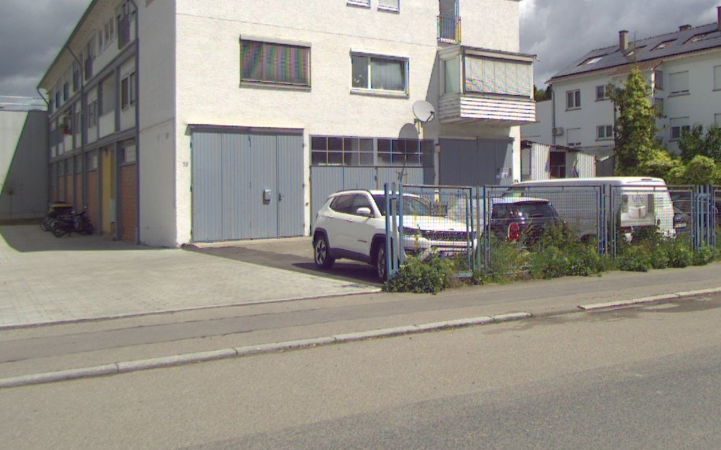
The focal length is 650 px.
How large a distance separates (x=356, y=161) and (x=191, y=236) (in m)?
6.23

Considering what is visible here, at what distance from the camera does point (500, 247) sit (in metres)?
11.2

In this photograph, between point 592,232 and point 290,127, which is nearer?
point 592,232

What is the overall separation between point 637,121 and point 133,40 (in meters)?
28.5

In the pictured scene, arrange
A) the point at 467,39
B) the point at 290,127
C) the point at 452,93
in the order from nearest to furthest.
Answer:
the point at 290,127 → the point at 452,93 → the point at 467,39

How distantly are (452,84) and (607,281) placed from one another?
14.5 meters

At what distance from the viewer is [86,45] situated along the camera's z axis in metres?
33.1

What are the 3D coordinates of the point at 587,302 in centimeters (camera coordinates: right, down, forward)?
(306, 100, 884)

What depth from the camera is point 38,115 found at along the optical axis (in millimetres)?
50550

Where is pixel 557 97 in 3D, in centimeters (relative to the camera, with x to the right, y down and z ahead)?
(1503, -937, 4895)

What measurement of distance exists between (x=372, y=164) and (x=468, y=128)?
15.4 ft

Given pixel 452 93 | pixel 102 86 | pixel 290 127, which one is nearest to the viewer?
pixel 290 127

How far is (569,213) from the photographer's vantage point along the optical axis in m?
12.3

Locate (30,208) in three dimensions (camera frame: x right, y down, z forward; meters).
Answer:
(-25.39, -1.28, 50.68)

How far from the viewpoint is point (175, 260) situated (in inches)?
551

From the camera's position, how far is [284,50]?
2154 centimetres

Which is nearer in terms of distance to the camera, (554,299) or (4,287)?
(554,299)

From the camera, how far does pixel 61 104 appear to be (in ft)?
139

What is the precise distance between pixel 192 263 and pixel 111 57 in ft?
58.0

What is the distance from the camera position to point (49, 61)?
4195cm

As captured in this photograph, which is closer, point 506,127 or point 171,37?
point 171,37

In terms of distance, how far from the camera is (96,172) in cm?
3149

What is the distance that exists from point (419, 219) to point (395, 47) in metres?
13.6
